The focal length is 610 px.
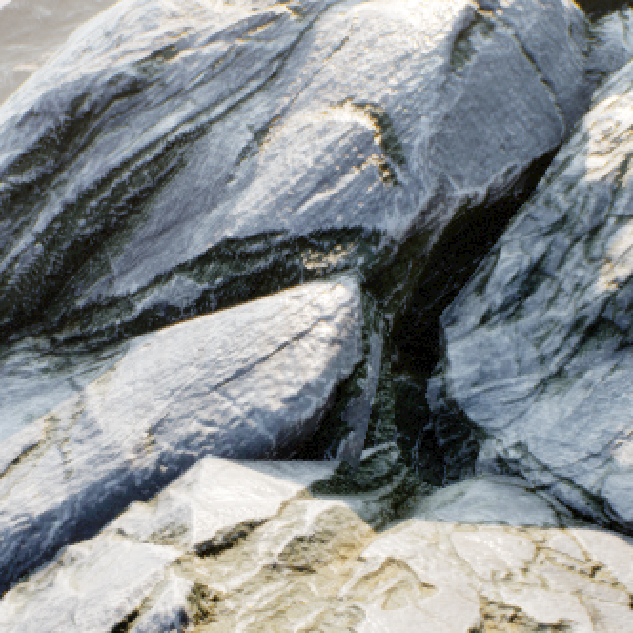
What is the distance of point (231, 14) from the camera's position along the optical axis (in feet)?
37.5

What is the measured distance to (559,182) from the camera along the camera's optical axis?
25.3 feet

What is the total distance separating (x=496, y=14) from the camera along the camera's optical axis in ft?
28.3

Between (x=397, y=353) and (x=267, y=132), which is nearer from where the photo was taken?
(x=397, y=353)

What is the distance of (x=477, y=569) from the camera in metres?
4.06

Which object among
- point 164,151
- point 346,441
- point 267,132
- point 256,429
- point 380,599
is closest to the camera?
point 380,599

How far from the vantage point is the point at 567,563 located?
433 centimetres

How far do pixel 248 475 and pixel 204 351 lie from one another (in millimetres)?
1804

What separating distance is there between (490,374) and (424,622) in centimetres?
382

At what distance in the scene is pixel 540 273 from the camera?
720cm

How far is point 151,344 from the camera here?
7.18 meters

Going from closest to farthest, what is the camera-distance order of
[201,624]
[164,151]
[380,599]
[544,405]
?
[201,624] → [380,599] → [544,405] → [164,151]

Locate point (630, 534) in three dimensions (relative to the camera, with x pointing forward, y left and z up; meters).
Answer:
(4.87, -2.45, -1.74)

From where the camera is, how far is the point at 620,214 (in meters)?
6.88

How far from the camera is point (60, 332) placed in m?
8.87

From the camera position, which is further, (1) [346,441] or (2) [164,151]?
(2) [164,151]

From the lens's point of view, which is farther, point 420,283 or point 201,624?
point 420,283

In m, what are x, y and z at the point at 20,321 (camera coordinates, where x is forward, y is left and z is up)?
(9.34, 4.70, -0.08)

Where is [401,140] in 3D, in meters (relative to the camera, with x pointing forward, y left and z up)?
(7.31, -0.88, 1.86)

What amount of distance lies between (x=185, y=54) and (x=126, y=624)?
9.73 metres

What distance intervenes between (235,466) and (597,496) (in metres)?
2.99

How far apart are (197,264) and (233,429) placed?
3.23m

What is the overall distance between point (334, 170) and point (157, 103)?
13.6 ft
